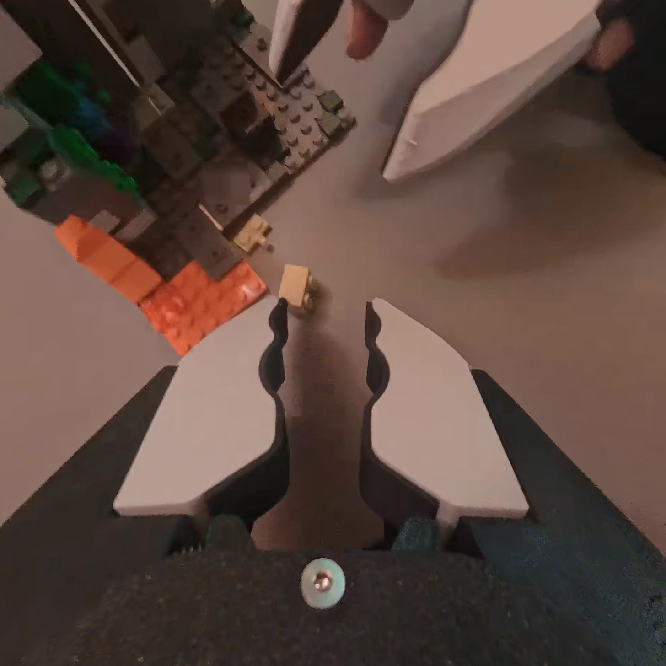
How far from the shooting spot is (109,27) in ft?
0.476

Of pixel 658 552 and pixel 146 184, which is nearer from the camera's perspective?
pixel 658 552

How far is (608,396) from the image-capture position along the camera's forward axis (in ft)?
0.468

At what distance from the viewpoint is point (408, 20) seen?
172 millimetres

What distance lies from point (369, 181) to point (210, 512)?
146mm

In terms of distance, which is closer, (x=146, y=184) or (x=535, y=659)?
(x=535, y=659)

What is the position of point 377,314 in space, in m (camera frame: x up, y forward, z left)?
(0.006, 0.115, -0.014)

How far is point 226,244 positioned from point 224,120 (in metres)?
0.051

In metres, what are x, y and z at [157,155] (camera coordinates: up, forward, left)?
(0.081, 0.167, 0.081)

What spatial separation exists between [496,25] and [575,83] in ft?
0.356

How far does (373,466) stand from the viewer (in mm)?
70

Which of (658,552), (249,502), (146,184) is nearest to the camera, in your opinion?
(249,502)

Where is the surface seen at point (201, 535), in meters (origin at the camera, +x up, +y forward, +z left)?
(-0.035, 0.064, 0.023)

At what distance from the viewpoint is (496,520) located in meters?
0.062

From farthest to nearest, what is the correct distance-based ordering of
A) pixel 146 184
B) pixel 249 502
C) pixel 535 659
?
1. pixel 146 184
2. pixel 249 502
3. pixel 535 659

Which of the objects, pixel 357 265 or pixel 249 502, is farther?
pixel 357 265

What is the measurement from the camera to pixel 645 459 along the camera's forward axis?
0.138 metres

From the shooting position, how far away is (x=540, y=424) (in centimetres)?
14.4

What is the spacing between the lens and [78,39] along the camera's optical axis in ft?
0.455

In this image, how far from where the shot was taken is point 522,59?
8.4 cm

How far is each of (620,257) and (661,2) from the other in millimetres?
87

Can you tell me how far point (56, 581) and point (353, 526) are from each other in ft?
0.369

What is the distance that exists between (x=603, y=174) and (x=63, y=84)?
211 mm
